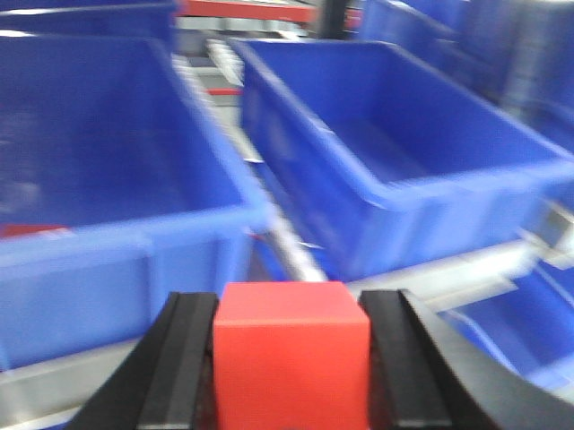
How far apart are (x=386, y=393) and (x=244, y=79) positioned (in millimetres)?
759

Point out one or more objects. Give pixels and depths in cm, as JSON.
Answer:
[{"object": "roller track", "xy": [287, 242], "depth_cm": 66.0}, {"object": "red cube", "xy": [291, 355], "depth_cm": 9.4}]

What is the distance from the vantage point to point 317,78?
0.925 metres

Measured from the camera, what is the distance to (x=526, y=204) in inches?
25.31

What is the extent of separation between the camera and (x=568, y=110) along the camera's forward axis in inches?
27.48

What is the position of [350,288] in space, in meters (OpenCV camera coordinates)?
(0.086, 0.119, 0.601)

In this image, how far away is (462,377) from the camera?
75 millimetres

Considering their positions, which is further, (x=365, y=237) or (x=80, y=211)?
(x=80, y=211)

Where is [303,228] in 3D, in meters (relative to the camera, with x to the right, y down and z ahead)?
(0.027, 0.045, 0.696)

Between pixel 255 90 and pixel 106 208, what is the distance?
315 millimetres

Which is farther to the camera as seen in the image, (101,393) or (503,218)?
(503,218)

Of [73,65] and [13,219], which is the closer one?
[13,219]

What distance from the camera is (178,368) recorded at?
8.6 centimetres

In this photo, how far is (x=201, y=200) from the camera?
59.4 cm

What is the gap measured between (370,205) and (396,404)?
0.444m

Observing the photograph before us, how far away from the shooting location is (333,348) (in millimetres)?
95

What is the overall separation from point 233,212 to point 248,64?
1.365ft

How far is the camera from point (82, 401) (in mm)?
458
